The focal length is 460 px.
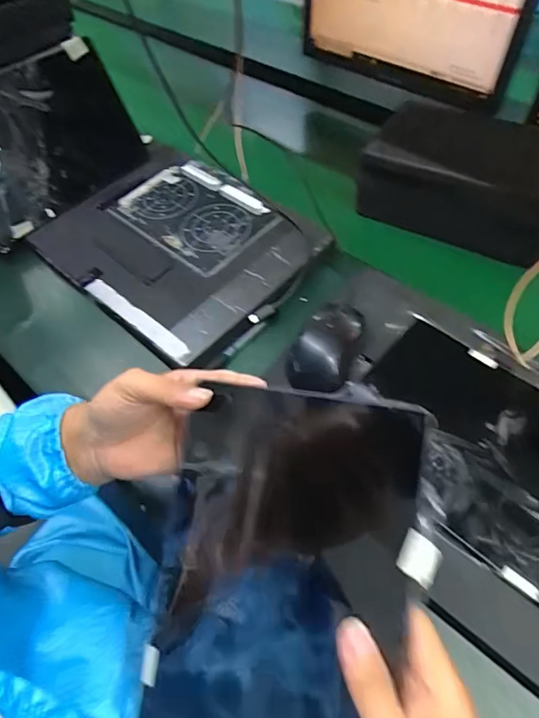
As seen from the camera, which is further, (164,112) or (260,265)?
(164,112)

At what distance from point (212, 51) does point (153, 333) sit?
715 mm

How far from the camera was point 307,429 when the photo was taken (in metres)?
0.592

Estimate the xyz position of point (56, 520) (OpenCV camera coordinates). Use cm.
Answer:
(-27.5, 21.0, 59.2)

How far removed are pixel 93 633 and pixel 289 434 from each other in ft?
0.998

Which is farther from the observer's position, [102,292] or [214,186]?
[214,186]

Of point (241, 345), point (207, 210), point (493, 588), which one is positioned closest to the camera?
point (493, 588)

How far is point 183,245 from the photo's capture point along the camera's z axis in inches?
22.57

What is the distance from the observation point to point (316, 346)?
47.2 cm

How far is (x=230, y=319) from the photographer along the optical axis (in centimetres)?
51.5

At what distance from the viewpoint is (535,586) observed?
0.343 metres

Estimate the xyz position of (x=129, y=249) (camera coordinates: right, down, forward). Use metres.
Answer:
(-0.175, -0.137, 0.571)

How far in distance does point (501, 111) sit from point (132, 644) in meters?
0.784

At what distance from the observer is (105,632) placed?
0.389 metres

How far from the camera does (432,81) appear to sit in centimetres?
70.2

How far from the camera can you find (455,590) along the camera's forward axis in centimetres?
35.7

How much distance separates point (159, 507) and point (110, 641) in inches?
8.34

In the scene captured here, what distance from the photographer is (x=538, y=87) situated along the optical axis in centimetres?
60.3

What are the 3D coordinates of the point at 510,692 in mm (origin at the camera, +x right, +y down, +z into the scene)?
(179, 247, 339)

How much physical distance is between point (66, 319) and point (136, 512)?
266mm

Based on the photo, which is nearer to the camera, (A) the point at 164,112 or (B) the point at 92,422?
(B) the point at 92,422

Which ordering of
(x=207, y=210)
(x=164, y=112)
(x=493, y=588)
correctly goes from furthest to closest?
(x=164, y=112) → (x=207, y=210) → (x=493, y=588)

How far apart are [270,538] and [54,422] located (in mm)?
312
